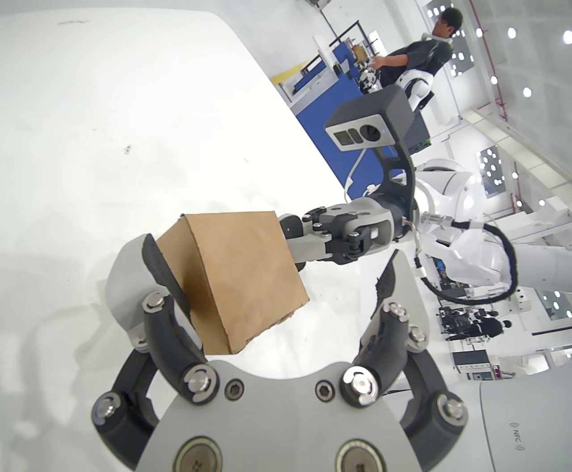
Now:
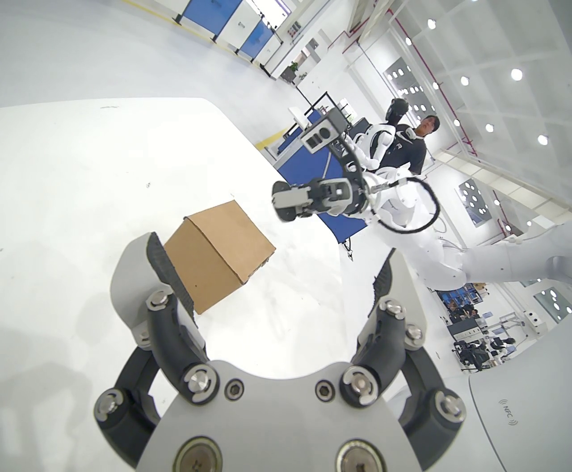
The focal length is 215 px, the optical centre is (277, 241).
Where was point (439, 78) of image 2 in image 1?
[484, 25]
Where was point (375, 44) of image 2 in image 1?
out of view
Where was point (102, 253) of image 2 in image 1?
[56, 282]
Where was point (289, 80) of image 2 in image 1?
[313, 1]
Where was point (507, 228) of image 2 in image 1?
[518, 203]
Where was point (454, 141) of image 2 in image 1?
[487, 100]
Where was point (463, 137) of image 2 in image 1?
[497, 98]
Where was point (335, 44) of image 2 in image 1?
out of view
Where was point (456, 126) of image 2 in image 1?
[493, 84]
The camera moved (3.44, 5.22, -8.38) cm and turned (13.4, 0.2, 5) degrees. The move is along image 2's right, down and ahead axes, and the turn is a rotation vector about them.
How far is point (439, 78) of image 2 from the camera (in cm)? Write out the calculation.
Match in image 1: (484, 25)
Lens distortion: too large to triangulate
Depth ~ 568.8 cm
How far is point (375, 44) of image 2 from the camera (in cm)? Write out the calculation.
Match in image 1: out of view, so can't triangulate
Depth ~ 558.0 cm
